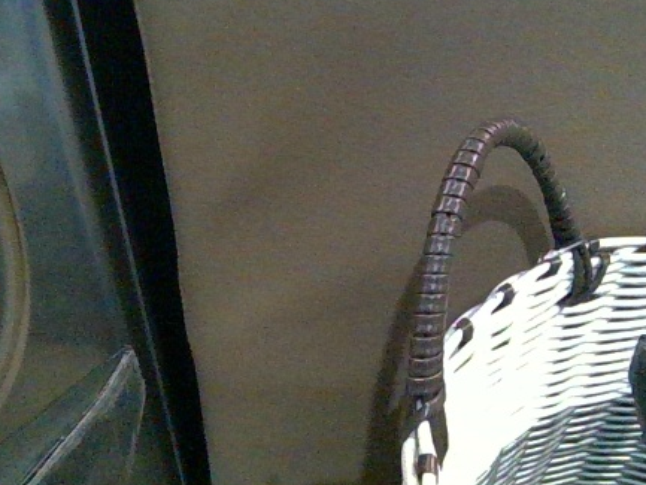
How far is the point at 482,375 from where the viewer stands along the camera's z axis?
26.5 centimetres

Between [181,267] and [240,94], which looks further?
[181,267]

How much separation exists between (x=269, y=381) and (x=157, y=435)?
87 millimetres

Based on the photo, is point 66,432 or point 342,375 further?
point 342,375

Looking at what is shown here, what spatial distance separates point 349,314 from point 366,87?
0.442 ft

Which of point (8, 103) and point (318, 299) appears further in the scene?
point (318, 299)

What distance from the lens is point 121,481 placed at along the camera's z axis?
0.10 metres

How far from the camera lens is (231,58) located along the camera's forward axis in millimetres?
276

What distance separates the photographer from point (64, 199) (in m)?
0.29

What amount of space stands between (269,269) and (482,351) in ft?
0.43

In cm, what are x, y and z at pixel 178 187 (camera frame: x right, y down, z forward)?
(-7.8, -3.0, 31.8)

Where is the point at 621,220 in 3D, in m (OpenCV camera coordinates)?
(0.155, -0.012, 0.306)

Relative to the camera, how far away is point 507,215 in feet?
1.02

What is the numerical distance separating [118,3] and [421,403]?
234 millimetres

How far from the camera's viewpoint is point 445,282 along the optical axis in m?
0.20

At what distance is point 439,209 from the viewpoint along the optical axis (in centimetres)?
20.0

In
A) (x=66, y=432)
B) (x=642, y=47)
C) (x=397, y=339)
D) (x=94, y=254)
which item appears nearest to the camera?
(x=66, y=432)

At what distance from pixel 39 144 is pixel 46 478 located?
239mm

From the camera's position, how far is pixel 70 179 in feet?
0.95

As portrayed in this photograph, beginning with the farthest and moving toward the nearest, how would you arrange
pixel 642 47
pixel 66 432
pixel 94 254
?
pixel 94 254
pixel 642 47
pixel 66 432

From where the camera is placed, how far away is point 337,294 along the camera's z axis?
34.2 centimetres

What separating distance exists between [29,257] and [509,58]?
261 millimetres

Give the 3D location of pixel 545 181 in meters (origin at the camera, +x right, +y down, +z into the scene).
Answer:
(0.100, -0.028, 0.266)
